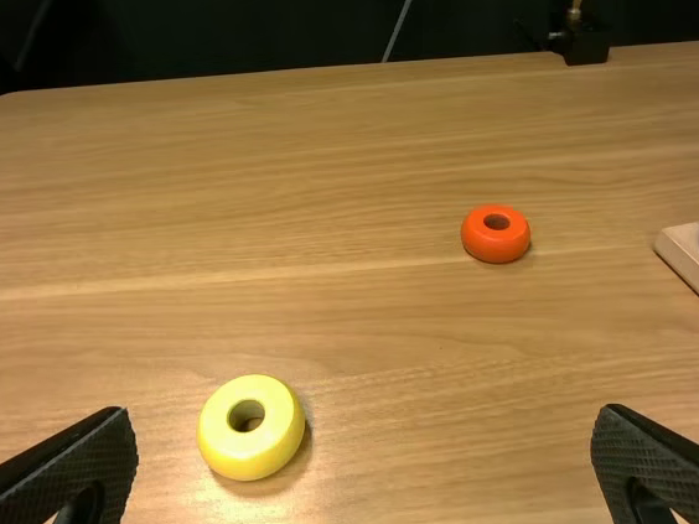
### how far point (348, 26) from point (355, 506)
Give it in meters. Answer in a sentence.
The segment joining point (348, 26) and point (355, 506) has a length of 0.582 meters.

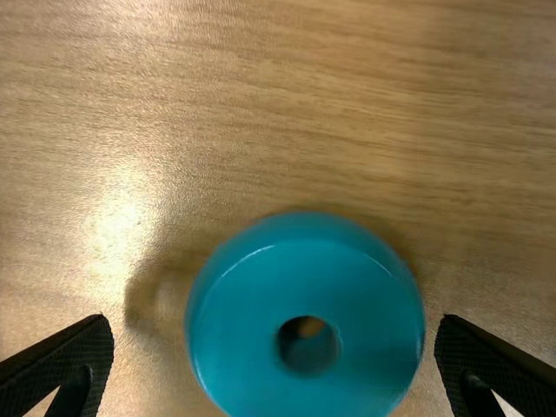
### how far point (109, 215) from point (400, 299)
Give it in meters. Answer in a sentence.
The segment joining point (109, 215) and point (400, 299) has a length of 0.081 meters.

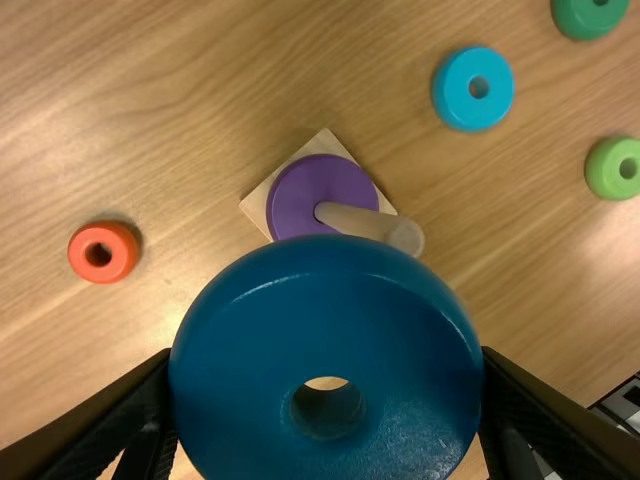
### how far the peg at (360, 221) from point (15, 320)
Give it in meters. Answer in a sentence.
The segment joining the peg at (360, 221) and point (15, 320) has a length of 0.268 meters.

